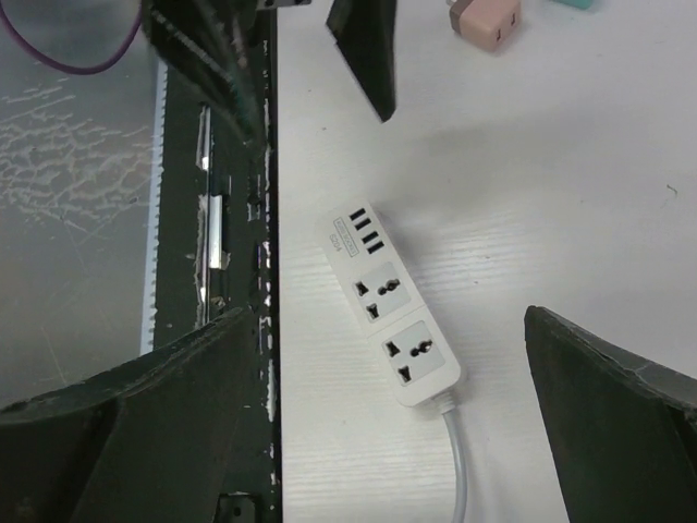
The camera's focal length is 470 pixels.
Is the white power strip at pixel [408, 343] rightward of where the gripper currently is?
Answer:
yep
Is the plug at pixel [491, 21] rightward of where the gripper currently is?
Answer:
yep
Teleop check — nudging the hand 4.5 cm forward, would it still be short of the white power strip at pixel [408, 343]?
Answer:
yep
